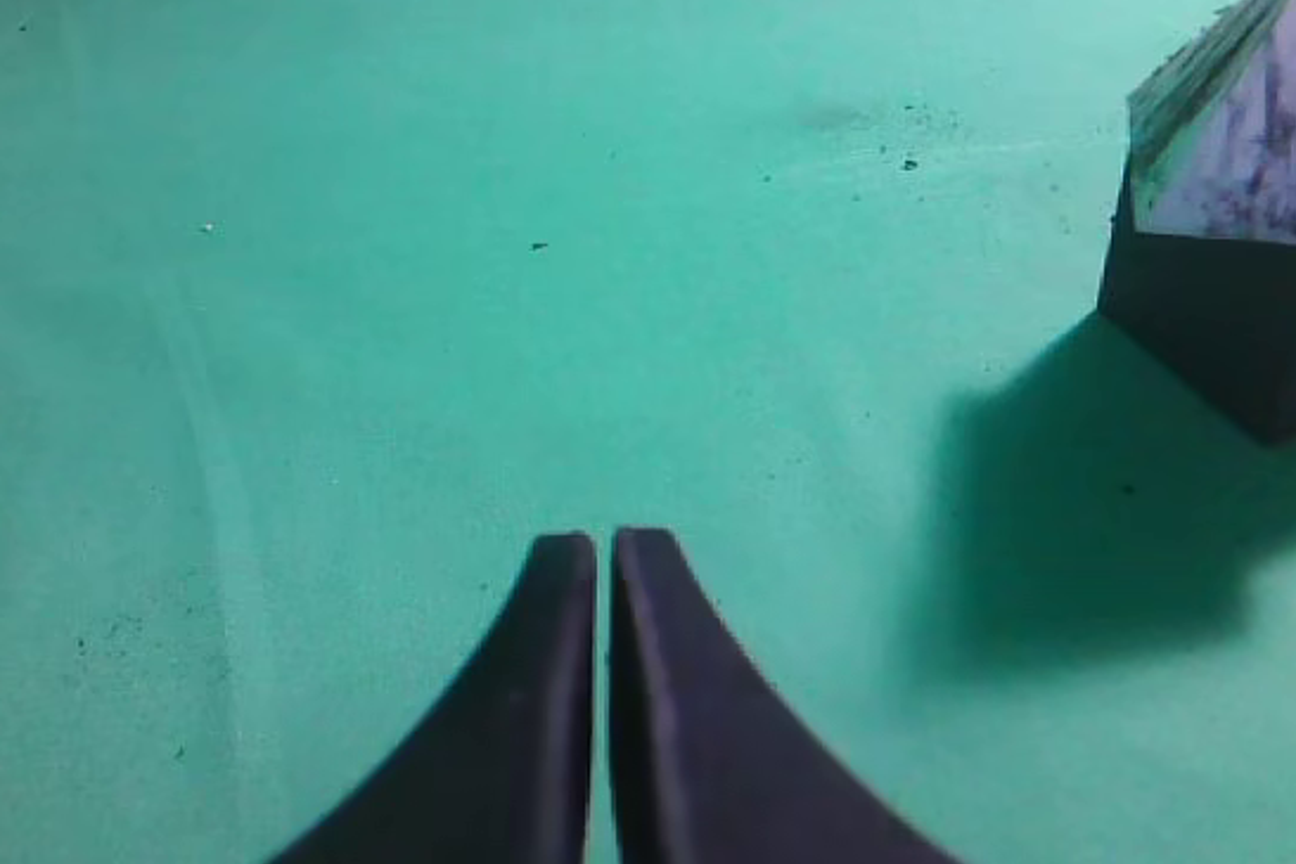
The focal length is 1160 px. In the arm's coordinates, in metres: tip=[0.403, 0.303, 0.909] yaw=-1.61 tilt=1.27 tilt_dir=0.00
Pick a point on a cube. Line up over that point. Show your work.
Cube: at (1237, 325)
Spot straight below the gripper: below the image
Offset right in the image ≈ 0.143 m
Offset up in the image ≈ 0.143 m
Image right, in the arm's axes = (cos(yaw), sin(yaw)) = (cos(-1.61), sin(-1.61)) = (-0.039, -0.999)
Image up, in the arm's axes = (-sin(yaw), cos(yaw)) = (0.999, -0.039)
Move = offset right × image right + offset up × image up = 0.143 × (-0.039, -0.999) + 0.143 × (0.999, -0.039) = (0.137, -0.148) m
Target = tip + move = (0.403, 0.303) + (0.137, -0.148) = (0.540, 0.155) m
Length of the move = √(0.137² + (-0.148)²) = 0.202 m
Already lined up (within 0.02 m)? 0.202 ≥ 0.02, so no
